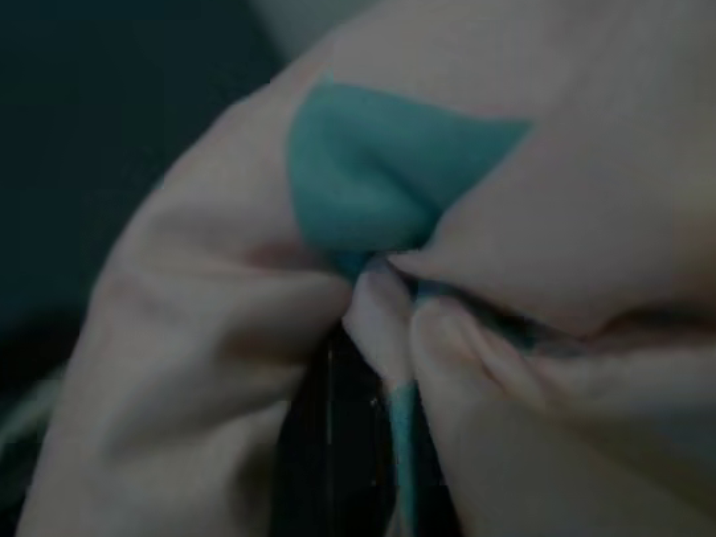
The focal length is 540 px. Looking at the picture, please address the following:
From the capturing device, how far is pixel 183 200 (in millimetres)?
89

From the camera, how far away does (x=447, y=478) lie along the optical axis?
0.065m

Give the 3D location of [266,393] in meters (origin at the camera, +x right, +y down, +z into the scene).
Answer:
(-0.015, 0.020, 0.084)

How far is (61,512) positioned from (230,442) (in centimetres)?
2.6

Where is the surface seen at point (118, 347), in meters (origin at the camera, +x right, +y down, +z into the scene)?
(-0.038, 0.013, 0.083)

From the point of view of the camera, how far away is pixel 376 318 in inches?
3.27

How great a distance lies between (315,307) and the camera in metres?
0.087

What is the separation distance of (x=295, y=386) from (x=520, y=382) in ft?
0.117

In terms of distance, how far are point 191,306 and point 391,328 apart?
0.104ft

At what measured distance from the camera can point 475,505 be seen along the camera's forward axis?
0.063 meters

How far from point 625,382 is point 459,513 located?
25mm

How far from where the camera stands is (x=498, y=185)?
73 mm

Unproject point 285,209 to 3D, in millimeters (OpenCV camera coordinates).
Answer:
(-12, -10, 85)

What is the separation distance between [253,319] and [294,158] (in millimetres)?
27

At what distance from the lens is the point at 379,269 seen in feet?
0.293

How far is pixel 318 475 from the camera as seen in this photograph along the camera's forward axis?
0.223ft

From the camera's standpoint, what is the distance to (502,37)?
0.077m
